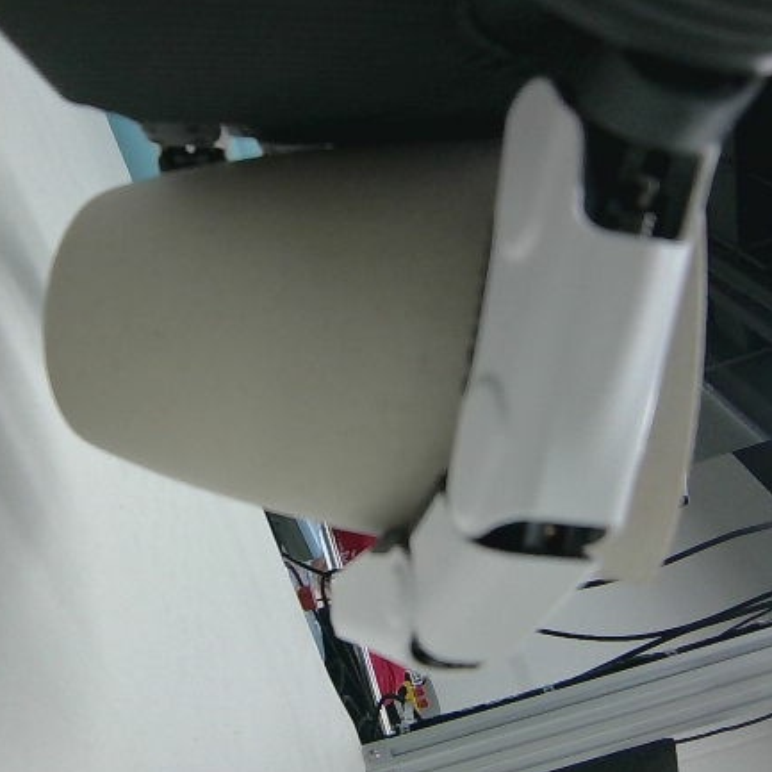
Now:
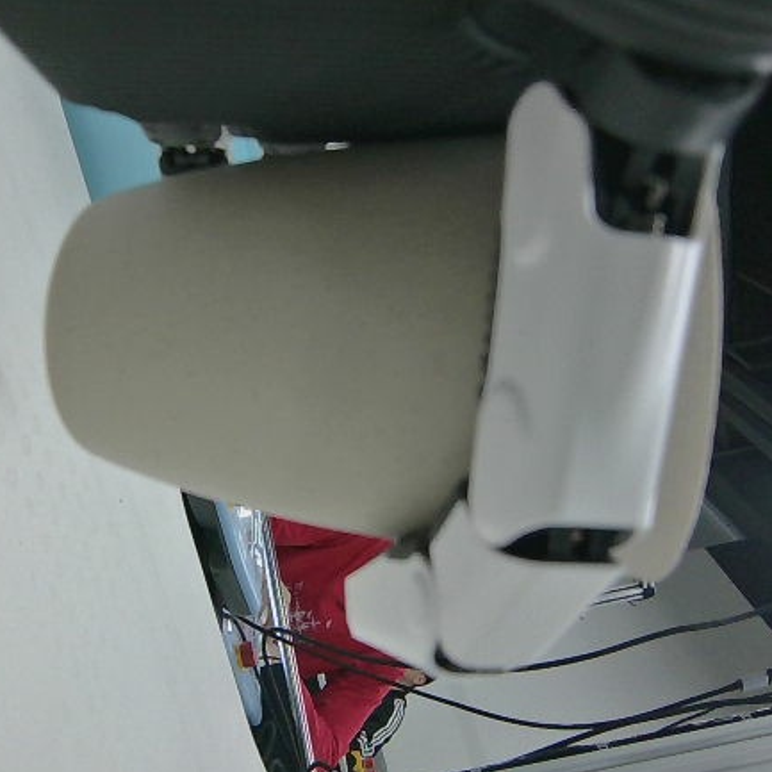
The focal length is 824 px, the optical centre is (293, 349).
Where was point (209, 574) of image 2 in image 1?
[272, 524]
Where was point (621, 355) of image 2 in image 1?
moved
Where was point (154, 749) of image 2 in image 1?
[254, 695]
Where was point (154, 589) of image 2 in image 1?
[231, 542]
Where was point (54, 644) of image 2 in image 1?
[162, 603]
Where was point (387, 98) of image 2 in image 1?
on the gripper
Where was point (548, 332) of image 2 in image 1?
moved
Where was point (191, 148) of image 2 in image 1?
on the gripper
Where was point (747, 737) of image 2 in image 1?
out of view
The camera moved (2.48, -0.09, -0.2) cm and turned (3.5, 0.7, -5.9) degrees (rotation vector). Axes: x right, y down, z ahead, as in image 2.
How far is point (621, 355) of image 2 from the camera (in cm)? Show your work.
In image 1: it moved, so can't triangulate
Depth ≈ 7.7 cm
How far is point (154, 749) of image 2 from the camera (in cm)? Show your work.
In image 1: (254, 695)
Lens distortion: small
Without the rotation = (254, 695) rotated by (-3.5, -0.7, 5.9) degrees = (204, 749)
Parallax in x = 204 - 154 = 50 px
Pixels from centre = 204 - 293 = -89 px
Depth = (focal length × move right - pixels from centre × move ahead) / parallax = (824 × 2.48 - (-89) × (-0.2)) / 50 = (2043.52 - 17.8) / 50 = 2025.72 / 50 = 40.5 cm
